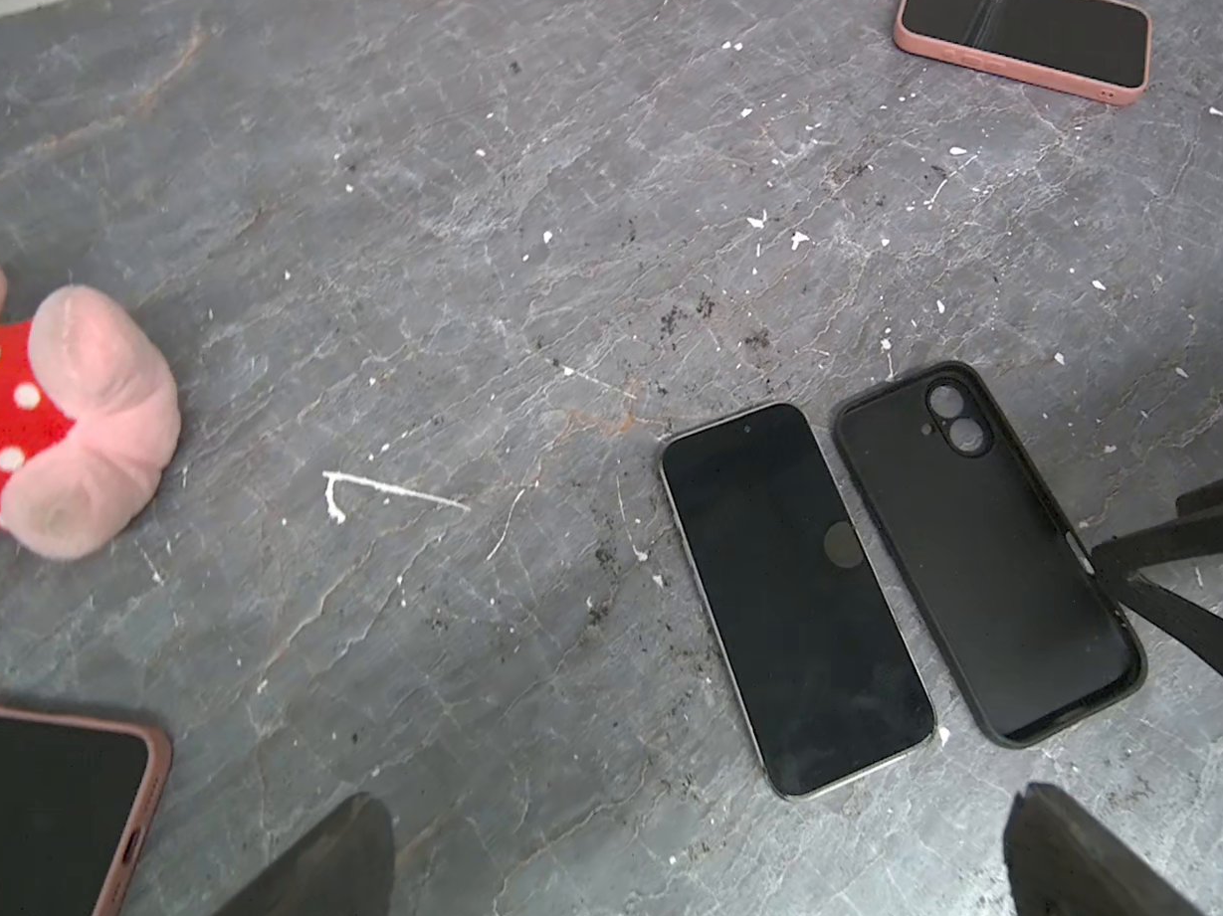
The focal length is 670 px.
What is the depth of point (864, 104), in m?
0.394
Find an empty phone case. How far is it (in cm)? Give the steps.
Pixel: (983, 551)
Edges: (907, 590), (1061, 511)
Apparent size = sqrt((1061 - 907)^2 + (590 - 511)^2) = 173 px
True size: about 8.0 cm
Depth = focal length * true size / apparent size = 670 * 8.0 / 173 = 31.0 cm
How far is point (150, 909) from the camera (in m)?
0.240
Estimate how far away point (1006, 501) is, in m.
0.301
